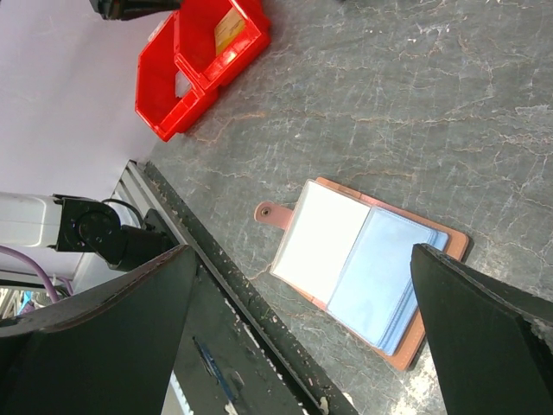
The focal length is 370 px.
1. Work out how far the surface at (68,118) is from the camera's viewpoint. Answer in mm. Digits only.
701
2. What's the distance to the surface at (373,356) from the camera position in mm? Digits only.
273
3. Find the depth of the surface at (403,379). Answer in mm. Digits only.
251
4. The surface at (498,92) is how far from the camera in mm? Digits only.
259
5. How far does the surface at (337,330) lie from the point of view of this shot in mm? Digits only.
303
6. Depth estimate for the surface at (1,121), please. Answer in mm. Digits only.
655
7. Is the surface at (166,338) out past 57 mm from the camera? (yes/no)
Yes.
